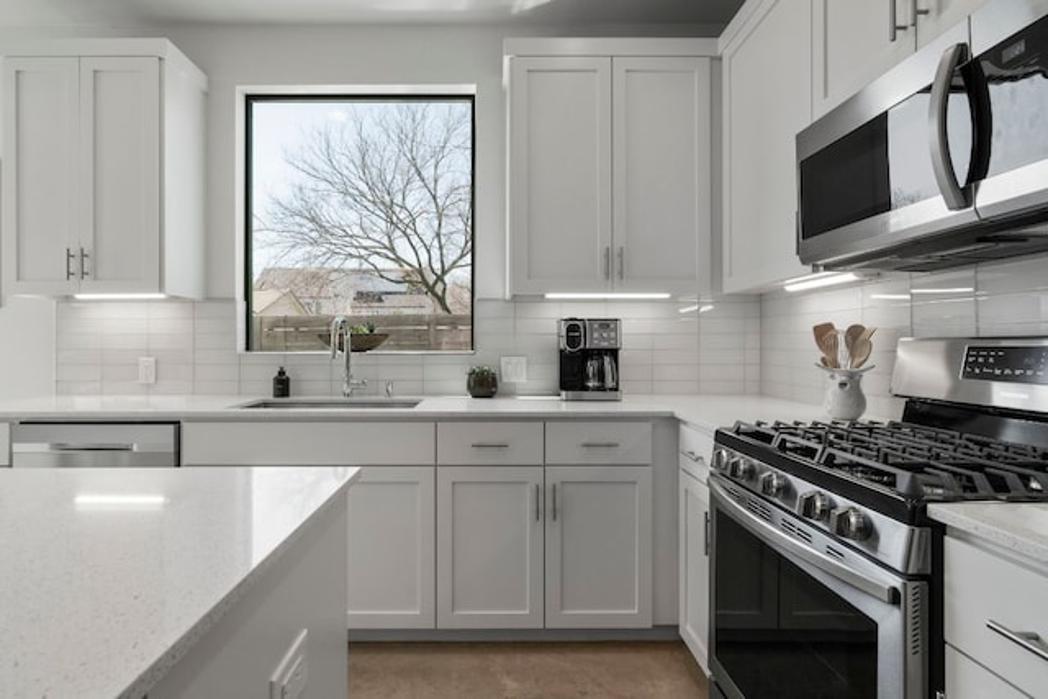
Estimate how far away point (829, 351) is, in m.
2.074
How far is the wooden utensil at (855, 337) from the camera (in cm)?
202.7
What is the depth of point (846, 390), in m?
1.969
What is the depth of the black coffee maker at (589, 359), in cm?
278.9
